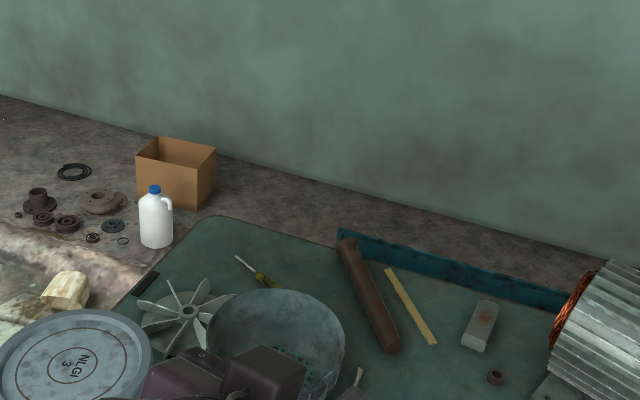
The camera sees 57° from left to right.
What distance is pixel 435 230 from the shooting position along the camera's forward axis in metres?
2.44

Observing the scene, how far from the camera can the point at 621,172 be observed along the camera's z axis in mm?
2208

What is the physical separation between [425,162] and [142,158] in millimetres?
1148

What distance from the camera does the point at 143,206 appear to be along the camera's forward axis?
2.04 m

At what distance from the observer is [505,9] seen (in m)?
2.07

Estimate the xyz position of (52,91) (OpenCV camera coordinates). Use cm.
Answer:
(-134.5, -54.6, 294.2)

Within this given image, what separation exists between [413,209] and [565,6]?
39.15 inches

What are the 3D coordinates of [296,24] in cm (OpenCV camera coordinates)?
(-9.4, -70.5, 235.1)

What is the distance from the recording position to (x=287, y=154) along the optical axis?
2.66 metres

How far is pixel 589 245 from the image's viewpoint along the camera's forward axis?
239.1 cm

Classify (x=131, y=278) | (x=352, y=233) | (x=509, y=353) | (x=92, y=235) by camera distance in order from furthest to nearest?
(x=92, y=235) → (x=131, y=278) → (x=352, y=233) → (x=509, y=353)

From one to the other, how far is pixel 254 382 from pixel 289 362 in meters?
0.03

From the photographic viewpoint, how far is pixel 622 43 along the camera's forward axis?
200.0 cm

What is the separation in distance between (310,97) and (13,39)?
1549mm

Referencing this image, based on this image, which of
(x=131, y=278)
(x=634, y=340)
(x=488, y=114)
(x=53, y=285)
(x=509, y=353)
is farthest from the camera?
(x=488, y=114)

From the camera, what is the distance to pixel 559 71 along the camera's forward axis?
83.06 inches

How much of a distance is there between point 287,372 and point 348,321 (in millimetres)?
470

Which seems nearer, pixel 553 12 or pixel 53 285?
pixel 53 285

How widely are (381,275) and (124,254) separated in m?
1.47

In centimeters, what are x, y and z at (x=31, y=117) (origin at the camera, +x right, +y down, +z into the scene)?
(-142.3, -40.7, 288.6)

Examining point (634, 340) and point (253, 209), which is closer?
point (634, 340)

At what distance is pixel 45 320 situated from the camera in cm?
56.7

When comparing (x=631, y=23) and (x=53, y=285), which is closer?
(x=53, y=285)
